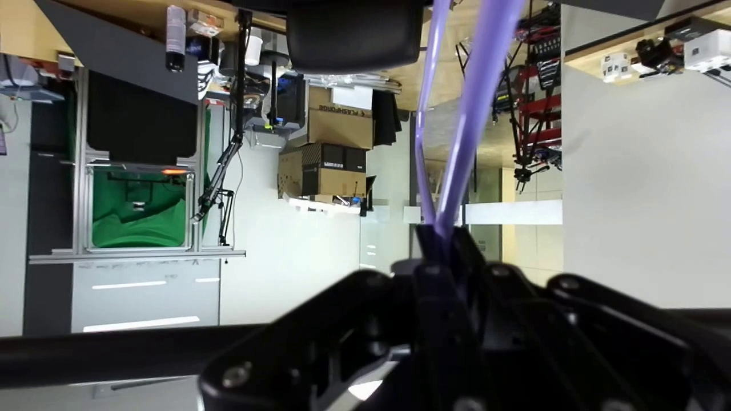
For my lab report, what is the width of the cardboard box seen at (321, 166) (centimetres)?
45.2 centimetres
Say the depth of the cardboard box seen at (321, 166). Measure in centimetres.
362.2 centimetres
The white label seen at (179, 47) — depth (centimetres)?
121.1 centimetres
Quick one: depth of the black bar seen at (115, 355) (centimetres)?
18.2 centimetres
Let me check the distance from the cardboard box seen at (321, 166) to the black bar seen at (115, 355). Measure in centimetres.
347.9 centimetres
